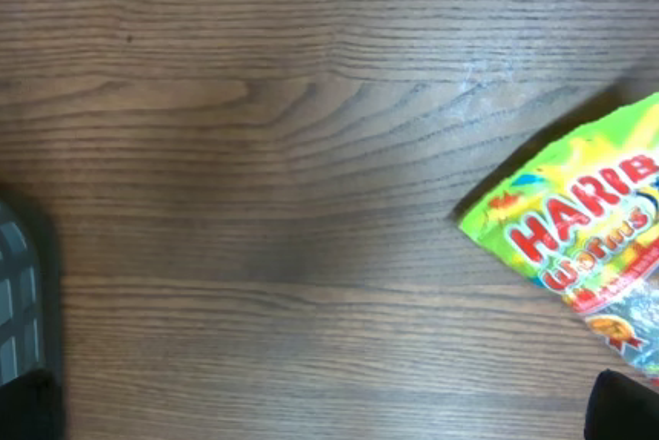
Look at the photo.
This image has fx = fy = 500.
**Is the packet near (633,221) still farther away than 9 cm along the line the tool tip is pointing?
A. Yes B. No**
A

**Does the packet near (633,221) appear on the right-hand side relative to the gripper?
A. No B. Yes**
B

